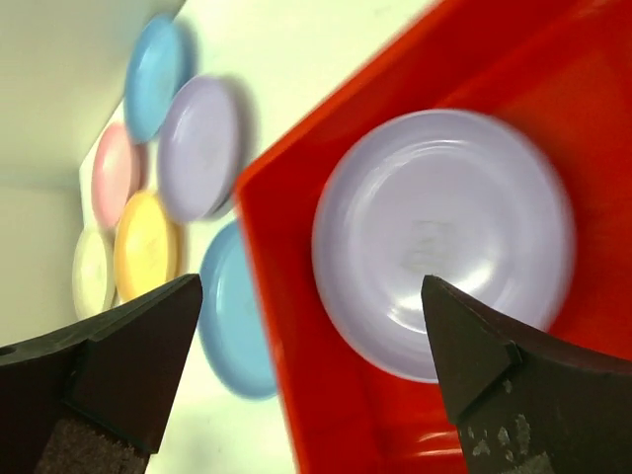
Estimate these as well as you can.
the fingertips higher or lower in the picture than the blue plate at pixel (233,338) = higher
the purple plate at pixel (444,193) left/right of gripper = right
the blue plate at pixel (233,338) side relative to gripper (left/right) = left
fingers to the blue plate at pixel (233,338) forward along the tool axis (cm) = 12.4
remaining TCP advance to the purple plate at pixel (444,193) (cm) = 12.8
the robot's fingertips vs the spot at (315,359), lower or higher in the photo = higher
